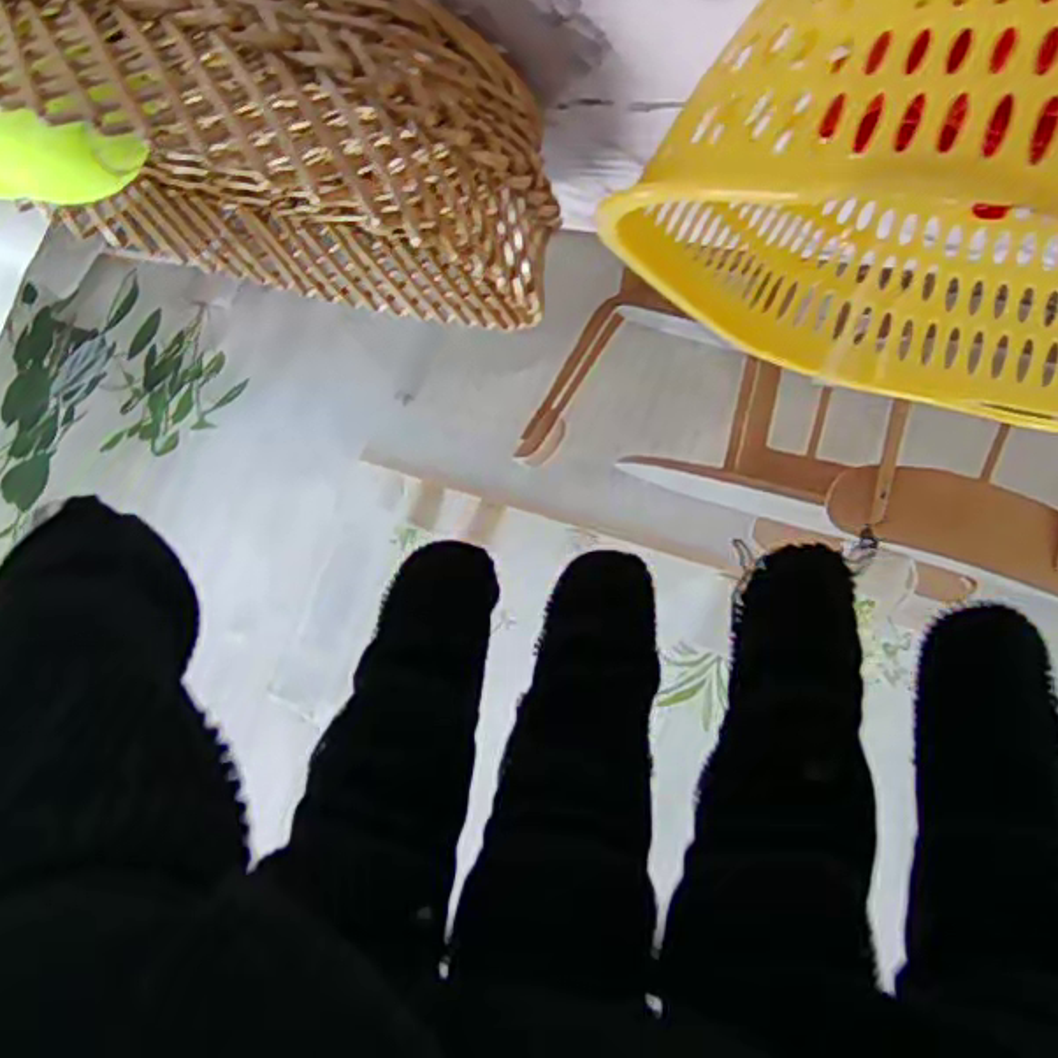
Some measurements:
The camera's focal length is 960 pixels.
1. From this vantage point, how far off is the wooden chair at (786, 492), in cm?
around 67.9 centimeters
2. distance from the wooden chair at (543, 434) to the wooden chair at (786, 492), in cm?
around 20.1 centimeters
